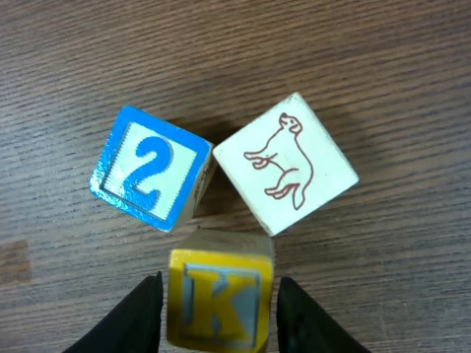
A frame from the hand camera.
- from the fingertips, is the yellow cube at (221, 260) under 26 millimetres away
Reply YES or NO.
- YES
